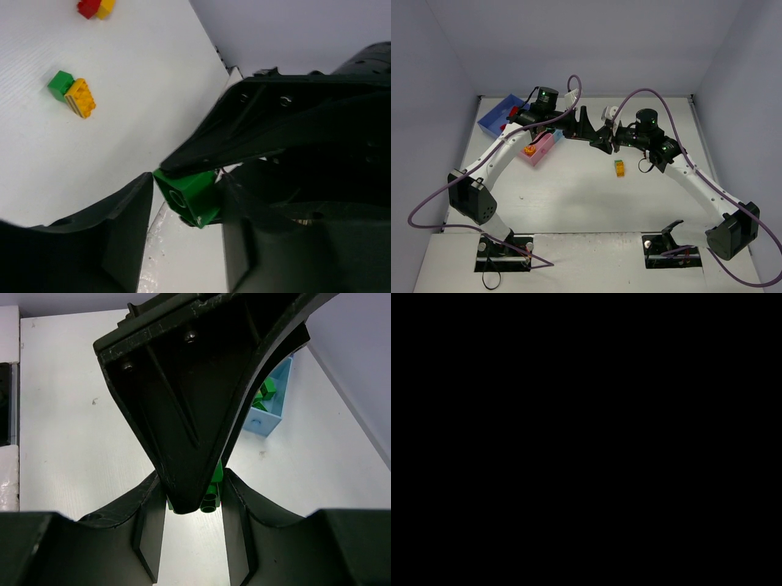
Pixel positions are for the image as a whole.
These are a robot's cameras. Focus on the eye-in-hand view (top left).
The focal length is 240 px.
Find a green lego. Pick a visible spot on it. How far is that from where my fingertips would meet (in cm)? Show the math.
Where the fingertips would meet: at (184, 177), depth ≈ 14.9 cm
Green lego: at (194, 195), depth ≈ 12.7 cm
Ahead = object depth - fingertip depth = 12.7 - 14.9 = -2.2 cm
Right of the fingertips ≈ 0.6 cm
Down from the fingertips ≈ 0.7 cm
Distance = √(ahead² + right² + down²) = √((-2.2)² + 0.6² + 0.7²) = 2.4 cm
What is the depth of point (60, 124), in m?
0.352
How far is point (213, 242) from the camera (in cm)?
63.0
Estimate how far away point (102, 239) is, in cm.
7.7
